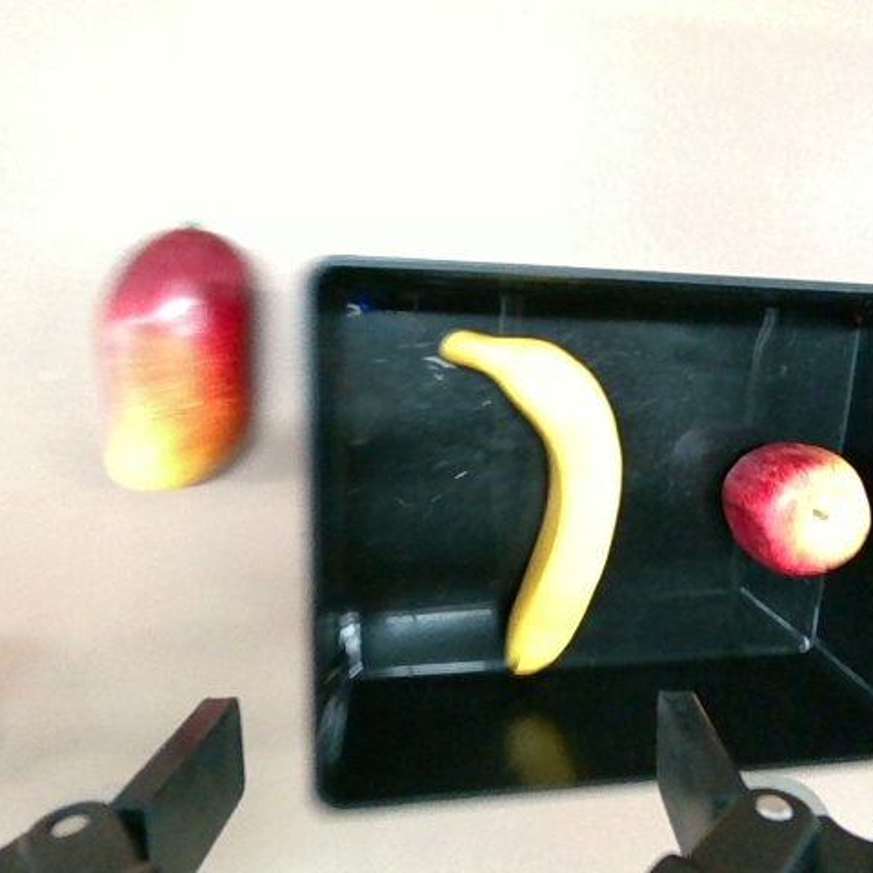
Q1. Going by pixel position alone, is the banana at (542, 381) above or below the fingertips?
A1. Above

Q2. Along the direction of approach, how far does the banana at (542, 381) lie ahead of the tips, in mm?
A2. Roughly 196 mm

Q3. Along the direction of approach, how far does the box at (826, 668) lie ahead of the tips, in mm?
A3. Roughly 263 mm

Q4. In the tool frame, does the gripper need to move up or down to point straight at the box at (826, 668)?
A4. Down

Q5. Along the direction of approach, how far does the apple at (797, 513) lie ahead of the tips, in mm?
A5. Roughly 196 mm

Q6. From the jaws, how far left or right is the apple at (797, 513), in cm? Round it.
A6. Right by 16 cm

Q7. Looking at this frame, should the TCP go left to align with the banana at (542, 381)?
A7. No

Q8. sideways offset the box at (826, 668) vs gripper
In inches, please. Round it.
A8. Right by 8 in

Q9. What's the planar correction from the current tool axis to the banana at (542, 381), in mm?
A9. Right by 32 mm, up by 77 mm

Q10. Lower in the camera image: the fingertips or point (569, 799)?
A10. Point (569, 799)

